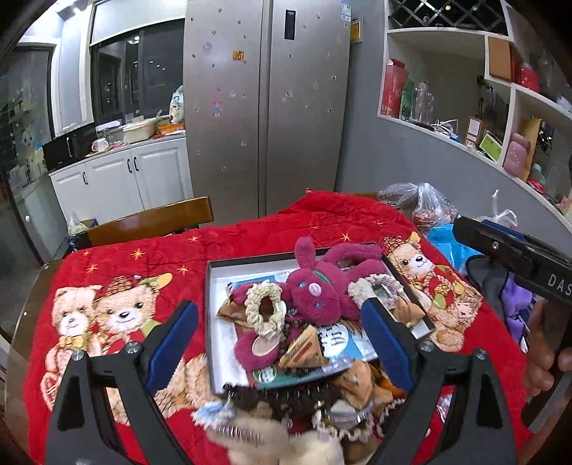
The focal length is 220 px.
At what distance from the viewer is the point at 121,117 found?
1.367 m

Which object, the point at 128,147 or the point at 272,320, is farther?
the point at 128,147

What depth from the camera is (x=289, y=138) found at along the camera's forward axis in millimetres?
1135

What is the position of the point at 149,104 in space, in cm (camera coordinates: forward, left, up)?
(139.5, 114.3, 117.8)

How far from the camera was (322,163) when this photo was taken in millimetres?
1283

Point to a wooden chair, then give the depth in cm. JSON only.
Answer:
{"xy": [150, 222], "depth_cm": 53.7}

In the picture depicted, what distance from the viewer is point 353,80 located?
1004mm

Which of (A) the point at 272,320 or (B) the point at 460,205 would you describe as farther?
(B) the point at 460,205

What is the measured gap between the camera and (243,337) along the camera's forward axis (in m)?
0.247

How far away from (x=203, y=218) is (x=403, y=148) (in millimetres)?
903

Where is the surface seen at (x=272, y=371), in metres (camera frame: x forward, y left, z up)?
(0.238, 0.010, -0.164)

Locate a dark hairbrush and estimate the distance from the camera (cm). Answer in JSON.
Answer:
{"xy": [286, 395], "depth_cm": 18.7}

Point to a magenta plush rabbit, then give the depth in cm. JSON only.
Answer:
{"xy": [315, 293], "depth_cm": 27.6}

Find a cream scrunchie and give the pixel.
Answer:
[263, 311]

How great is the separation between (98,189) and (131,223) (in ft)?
4.242

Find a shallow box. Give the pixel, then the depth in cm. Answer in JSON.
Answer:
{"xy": [213, 304], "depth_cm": 31.0}

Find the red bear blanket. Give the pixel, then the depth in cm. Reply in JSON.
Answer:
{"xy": [143, 272], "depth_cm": 35.9}

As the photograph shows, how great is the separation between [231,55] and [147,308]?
1.113 meters

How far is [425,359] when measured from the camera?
6.0 centimetres

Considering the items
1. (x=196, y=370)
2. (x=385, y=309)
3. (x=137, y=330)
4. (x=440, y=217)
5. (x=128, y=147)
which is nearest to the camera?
(x=385, y=309)

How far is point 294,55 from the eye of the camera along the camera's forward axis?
0.838 metres

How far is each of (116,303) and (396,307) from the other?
464mm

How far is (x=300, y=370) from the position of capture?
22.9 cm
